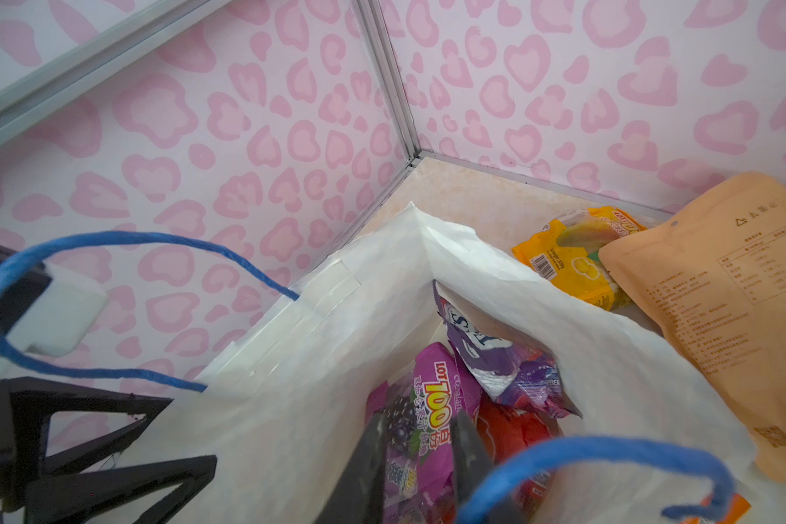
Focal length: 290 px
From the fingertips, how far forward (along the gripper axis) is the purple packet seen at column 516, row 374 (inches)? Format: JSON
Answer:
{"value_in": 5.2}
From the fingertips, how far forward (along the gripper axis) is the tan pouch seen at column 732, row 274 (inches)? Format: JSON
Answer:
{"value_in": 7.8}
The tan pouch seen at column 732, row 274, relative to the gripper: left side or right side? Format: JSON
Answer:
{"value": "right"}
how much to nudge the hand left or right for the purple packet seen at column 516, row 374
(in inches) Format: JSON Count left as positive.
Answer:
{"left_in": -3.6}
